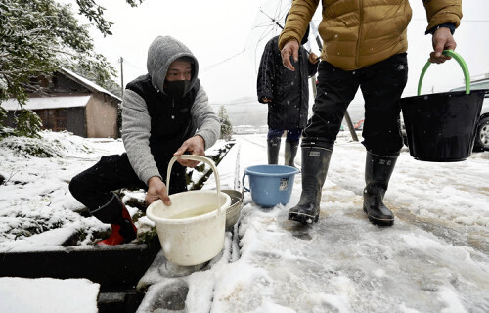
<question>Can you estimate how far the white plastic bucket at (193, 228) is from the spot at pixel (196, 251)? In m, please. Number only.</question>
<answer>0.09</answer>
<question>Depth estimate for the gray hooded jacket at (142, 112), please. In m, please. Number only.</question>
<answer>1.36</answer>
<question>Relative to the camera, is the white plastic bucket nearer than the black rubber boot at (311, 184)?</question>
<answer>yes</answer>
